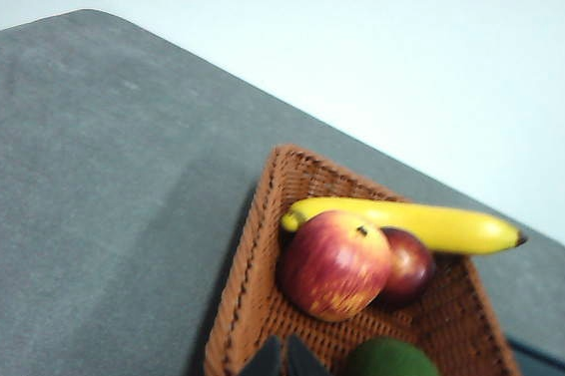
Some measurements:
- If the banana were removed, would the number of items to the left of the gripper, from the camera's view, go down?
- no
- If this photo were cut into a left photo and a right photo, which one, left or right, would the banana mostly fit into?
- right
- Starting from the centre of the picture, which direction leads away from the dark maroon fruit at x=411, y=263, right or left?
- left
